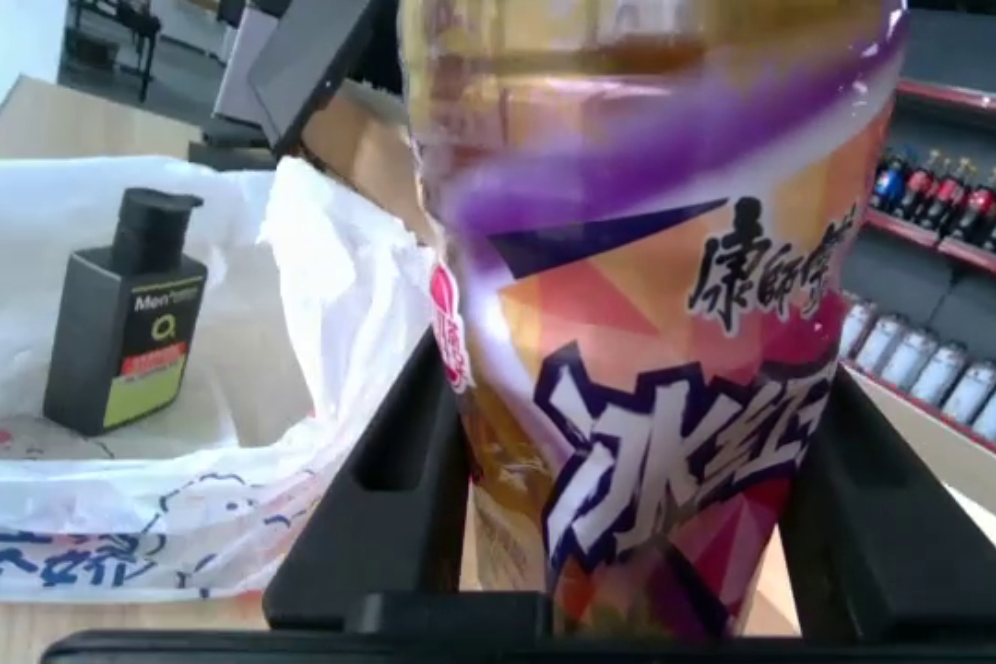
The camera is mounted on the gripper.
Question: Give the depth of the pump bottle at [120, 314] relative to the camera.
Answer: Its depth is about 0.303 metres.

